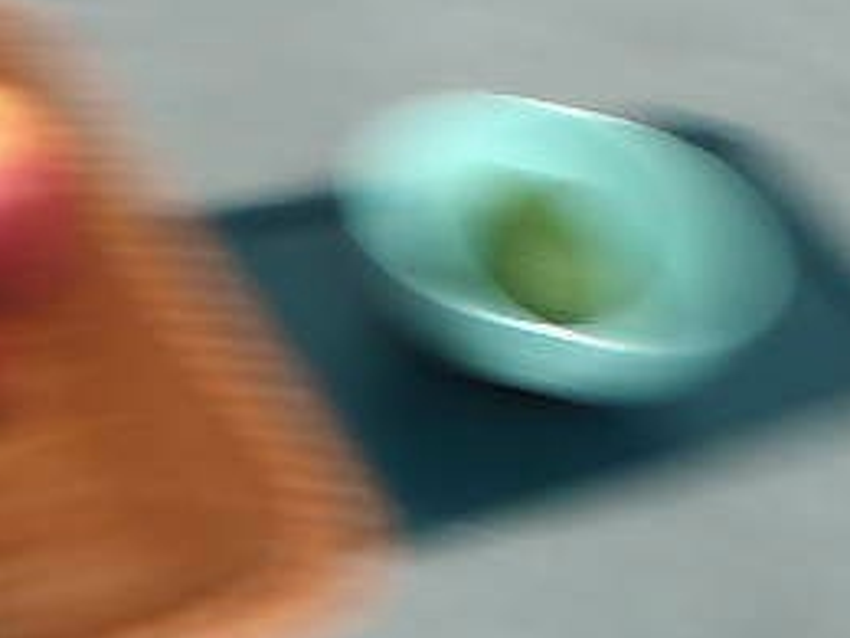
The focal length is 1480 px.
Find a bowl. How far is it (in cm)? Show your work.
Location: (691, 243)
Endpoints: (337, 194), (781, 305)
Size in the image = sqrt((781 - 337)^2 + (305 - 194)^2) = 458 px
True size ≈ 17.8 cm
Distance = focal length * true size / size in the image = 1480 * 17.8 / 458 = 57.5 cm
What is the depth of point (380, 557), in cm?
47.5
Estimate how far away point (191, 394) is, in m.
0.447
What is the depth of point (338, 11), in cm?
67.4
